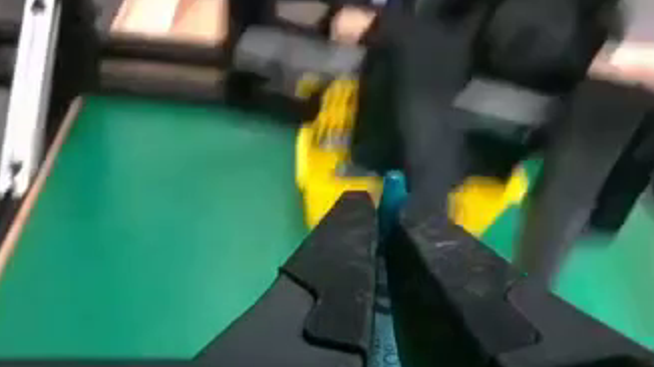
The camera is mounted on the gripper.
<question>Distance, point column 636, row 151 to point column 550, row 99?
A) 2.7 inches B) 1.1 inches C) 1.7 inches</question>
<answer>B) 1.1 inches</answer>
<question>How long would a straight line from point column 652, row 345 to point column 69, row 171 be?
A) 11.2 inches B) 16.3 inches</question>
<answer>B) 16.3 inches</answer>
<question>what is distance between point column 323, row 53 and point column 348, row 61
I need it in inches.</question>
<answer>0.3 inches.</answer>
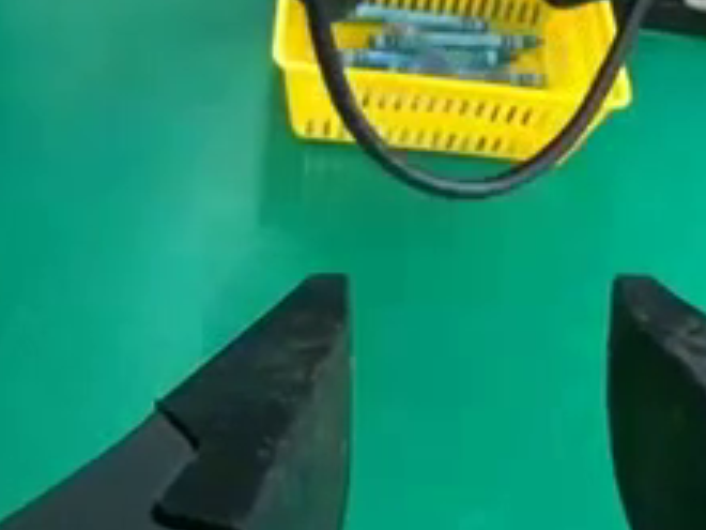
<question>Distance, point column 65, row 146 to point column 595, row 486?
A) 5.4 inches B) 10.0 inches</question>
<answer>B) 10.0 inches</answer>
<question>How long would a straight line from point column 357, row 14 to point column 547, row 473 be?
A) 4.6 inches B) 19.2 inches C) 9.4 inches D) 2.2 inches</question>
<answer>C) 9.4 inches</answer>
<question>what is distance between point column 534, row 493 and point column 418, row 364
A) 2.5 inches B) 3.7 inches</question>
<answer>A) 2.5 inches</answer>
